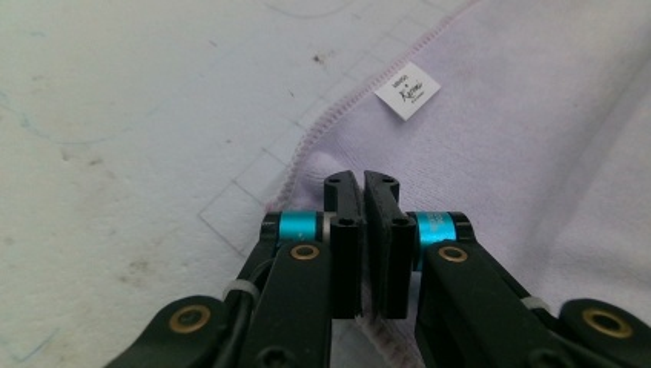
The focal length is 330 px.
in the picture how much farther away the small white label seen at (x=407, y=91) is than pixel (x=455, y=266)
I'd say 9.3 centimeters.
Depth comparison between pixel (x=25, y=131) and pixel (x=407, y=26): which is farther?
Pixel (x=407, y=26) is deeper.
Tell me which of pixel (x=403, y=141) and pixel (x=283, y=66) is more distant from the lens.
Pixel (x=283, y=66) is more distant.
Can you tell how far pixel (x=582, y=204) is from the camera?
Close to 13.0 centimeters.
Estimate the real-world distance between pixel (x=403, y=141) and the small white label seen at (x=407, y=91).
3.3 centimeters or so.
